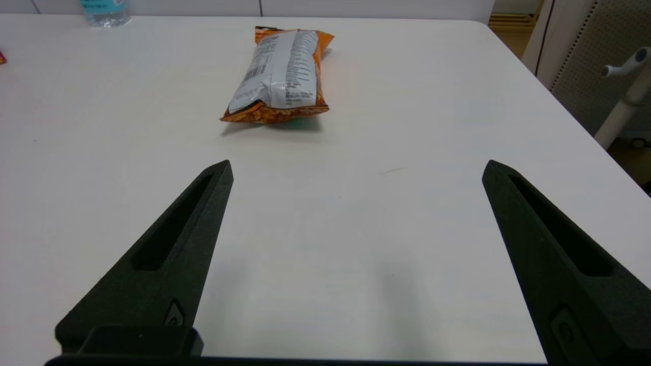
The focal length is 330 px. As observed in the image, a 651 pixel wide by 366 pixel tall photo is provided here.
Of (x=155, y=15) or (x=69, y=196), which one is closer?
(x=69, y=196)

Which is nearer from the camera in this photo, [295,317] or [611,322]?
[611,322]

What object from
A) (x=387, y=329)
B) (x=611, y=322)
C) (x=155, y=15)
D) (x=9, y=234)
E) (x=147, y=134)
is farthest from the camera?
(x=155, y=15)

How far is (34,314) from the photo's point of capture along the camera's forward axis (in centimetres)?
19.9

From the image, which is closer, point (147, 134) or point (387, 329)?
point (387, 329)

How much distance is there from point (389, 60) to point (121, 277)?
0.434 metres

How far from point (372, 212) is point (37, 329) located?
8.90 inches

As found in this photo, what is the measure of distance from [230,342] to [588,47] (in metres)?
1.209

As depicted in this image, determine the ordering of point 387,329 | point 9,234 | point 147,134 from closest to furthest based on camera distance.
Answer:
point 387,329
point 9,234
point 147,134

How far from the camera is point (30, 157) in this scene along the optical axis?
29.7 centimetres

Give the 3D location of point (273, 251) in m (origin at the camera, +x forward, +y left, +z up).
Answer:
(0.233, 0.037, -0.047)

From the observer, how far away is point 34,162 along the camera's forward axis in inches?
11.53

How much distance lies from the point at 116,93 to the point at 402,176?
336 millimetres

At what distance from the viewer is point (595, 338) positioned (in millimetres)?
76

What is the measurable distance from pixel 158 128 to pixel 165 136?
17mm

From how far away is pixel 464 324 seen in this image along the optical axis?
199mm

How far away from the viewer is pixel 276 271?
22.2 centimetres

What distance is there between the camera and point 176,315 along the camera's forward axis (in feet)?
0.279

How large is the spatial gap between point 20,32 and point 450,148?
2.132ft

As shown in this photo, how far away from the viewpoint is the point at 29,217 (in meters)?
0.249

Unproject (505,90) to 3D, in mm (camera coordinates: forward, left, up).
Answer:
(392, -215, 113)

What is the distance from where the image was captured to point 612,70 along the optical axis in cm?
85.0

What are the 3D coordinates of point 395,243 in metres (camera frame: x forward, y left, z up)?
(0.238, -0.051, -0.042)
